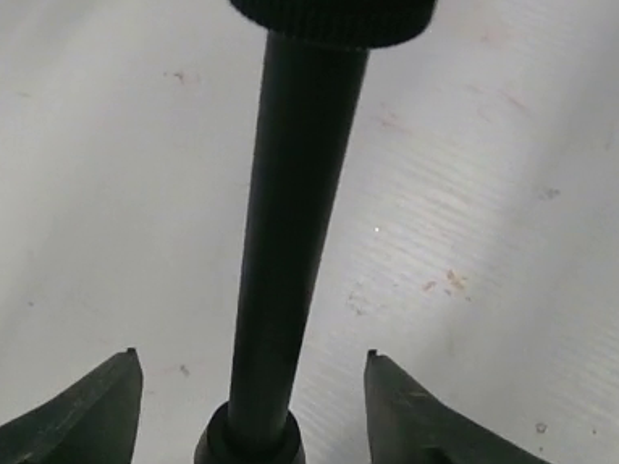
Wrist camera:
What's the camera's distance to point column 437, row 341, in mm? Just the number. 281
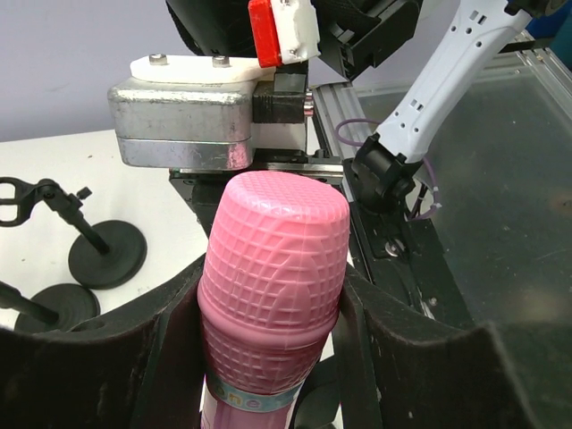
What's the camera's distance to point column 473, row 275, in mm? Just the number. 538
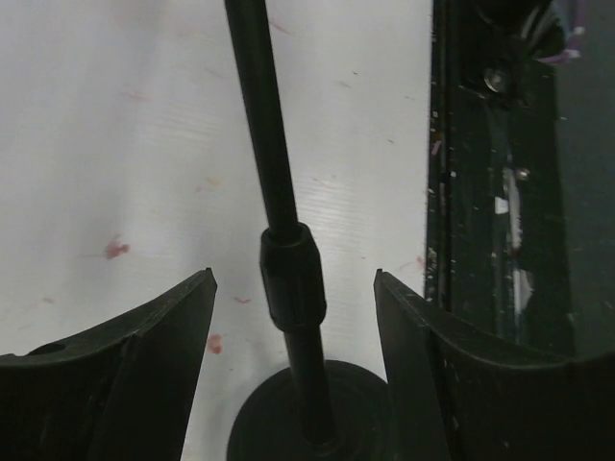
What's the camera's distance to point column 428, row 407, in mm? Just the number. 82
